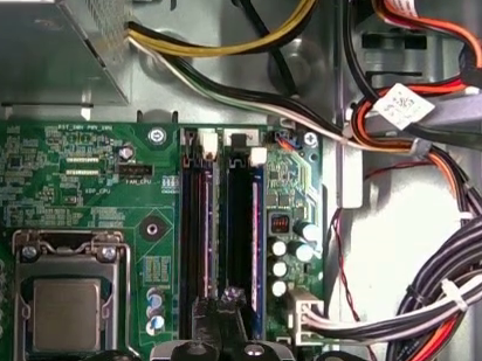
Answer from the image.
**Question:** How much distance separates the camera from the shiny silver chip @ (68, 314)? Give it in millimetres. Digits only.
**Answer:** 206

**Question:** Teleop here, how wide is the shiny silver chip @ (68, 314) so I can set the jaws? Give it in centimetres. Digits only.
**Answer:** 3.0

